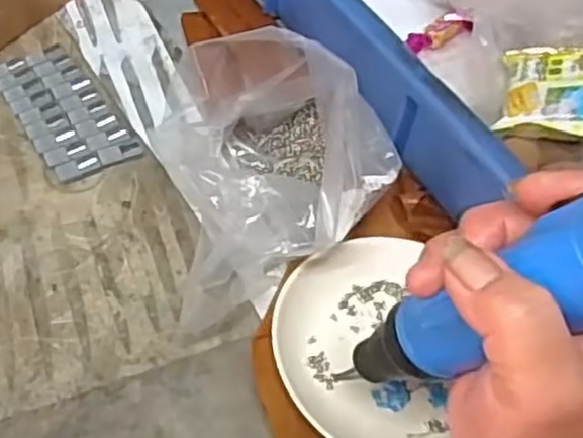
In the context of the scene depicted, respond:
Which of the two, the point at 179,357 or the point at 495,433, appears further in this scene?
the point at 179,357

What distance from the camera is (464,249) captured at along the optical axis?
0.26 m

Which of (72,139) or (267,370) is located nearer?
(267,370)

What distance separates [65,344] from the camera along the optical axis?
0.37 m

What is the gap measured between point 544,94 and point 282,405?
0.787 feet

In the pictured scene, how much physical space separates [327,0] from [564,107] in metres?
0.14

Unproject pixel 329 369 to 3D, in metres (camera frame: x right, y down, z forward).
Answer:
(0.015, 0.075, 0.383)

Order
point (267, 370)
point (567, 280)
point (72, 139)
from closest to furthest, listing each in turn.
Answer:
point (567, 280) → point (267, 370) → point (72, 139)

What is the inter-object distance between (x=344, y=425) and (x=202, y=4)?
1.067ft

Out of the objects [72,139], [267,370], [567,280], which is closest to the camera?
[567,280]

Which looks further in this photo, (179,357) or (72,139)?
(72,139)

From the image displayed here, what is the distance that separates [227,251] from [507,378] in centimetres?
18.2

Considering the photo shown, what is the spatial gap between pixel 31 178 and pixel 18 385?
0.14 m

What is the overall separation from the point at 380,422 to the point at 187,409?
92 millimetres

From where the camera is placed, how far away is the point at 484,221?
0.922 feet

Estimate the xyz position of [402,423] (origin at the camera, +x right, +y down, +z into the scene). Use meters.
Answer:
(0.047, 0.096, 0.372)

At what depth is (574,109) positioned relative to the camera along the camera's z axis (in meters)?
0.44

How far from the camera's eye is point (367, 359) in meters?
0.35

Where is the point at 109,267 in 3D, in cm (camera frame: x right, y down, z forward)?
(-10.7, 2.9, 40.4)

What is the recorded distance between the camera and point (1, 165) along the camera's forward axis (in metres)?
0.43

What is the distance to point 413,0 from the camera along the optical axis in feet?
1.74

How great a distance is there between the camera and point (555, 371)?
240 mm

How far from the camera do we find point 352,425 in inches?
14.51
